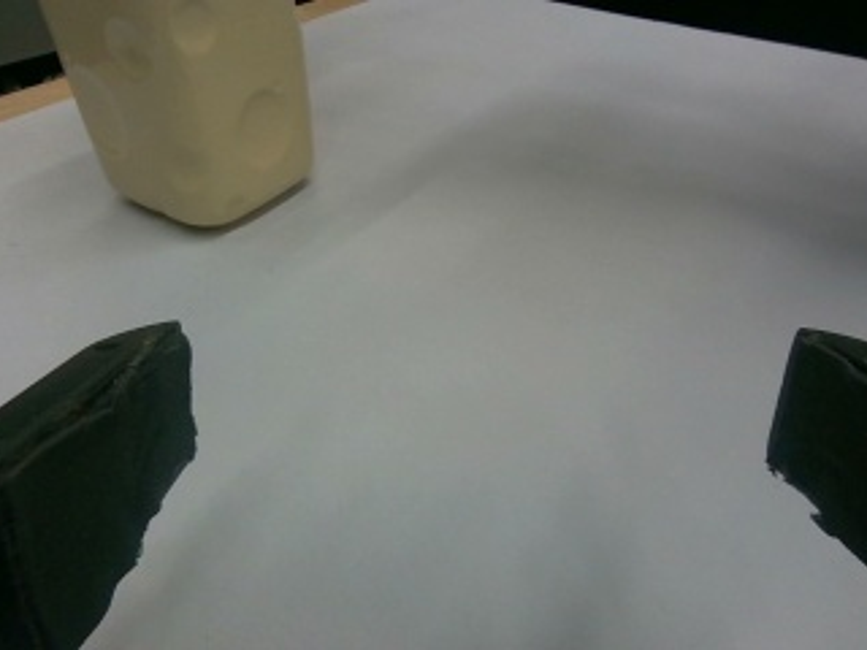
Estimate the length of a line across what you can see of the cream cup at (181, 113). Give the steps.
Physical size: about 9.8 cm
Edges: (82, 113), (310, 113)
Size in the image = 310 - 82 = 228 px
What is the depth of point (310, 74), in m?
0.428
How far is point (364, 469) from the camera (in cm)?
18.2
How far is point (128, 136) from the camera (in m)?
0.248
